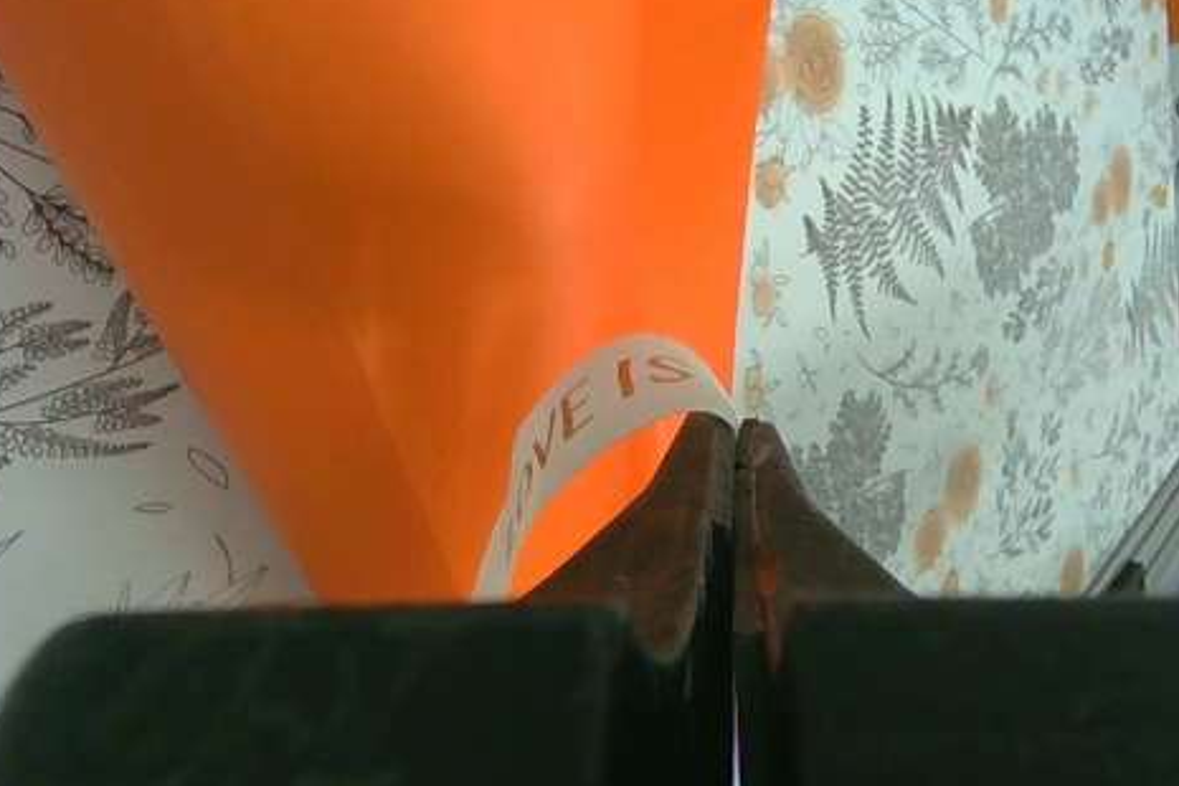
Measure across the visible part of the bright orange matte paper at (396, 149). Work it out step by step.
True span ~ 14.1 cm
Edge pixels: (54, 149), (749, 149)
Span in pixels = 749 - 54 = 695 px
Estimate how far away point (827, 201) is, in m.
0.41
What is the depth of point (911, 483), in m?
0.47
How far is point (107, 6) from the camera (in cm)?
13.9
